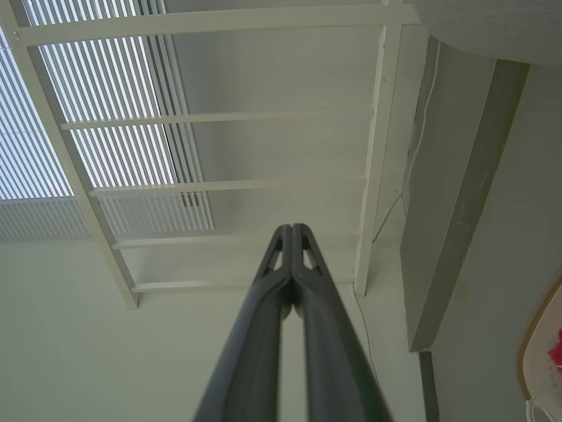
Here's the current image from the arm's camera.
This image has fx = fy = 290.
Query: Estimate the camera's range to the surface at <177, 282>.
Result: 41.0 in
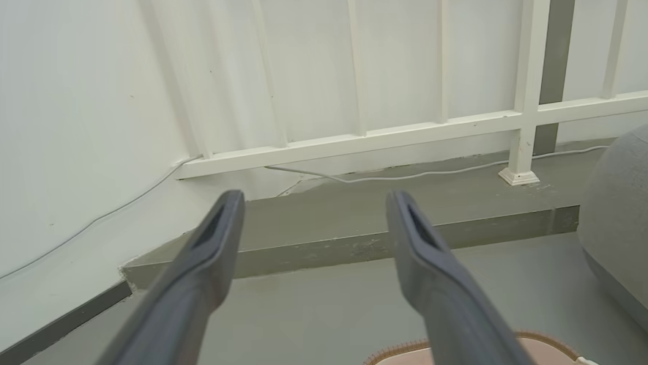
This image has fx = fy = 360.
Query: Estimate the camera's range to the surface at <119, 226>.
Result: 31.1 in
